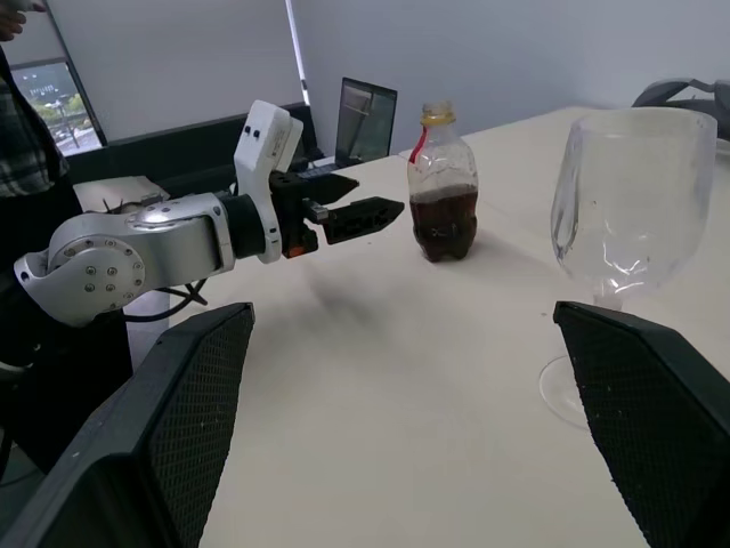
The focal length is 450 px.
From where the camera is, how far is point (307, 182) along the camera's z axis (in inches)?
13.92

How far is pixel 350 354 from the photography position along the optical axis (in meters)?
0.37

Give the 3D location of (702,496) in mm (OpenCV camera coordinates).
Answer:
(46, 29, 61)

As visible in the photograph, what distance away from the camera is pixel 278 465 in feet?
0.94

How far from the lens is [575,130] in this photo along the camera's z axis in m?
0.21

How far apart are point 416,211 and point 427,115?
8.5 centimetres

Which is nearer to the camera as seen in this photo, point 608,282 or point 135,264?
point 608,282

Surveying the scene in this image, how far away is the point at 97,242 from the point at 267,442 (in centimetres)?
16.8

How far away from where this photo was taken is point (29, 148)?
0.83m

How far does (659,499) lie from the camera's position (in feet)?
0.23

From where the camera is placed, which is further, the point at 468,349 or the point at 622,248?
the point at 468,349

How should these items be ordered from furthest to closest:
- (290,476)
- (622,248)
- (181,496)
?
(290,476) → (622,248) → (181,496)

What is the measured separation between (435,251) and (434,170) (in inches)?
3.14

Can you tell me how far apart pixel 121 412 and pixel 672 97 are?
75.6 centimetres

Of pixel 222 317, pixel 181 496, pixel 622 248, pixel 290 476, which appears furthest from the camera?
pixel 290 476

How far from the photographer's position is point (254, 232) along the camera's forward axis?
33.5 cm

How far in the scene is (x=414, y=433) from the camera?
29.0 cm

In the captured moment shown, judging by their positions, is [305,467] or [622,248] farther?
[305,467]

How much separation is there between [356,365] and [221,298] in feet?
0.60

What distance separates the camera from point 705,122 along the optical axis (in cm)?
18.9

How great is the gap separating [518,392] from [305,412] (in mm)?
145

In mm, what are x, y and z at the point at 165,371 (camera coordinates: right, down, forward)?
(-28, 14, 68)

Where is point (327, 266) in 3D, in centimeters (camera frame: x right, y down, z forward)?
(-3.1, -0.8, 49.2)
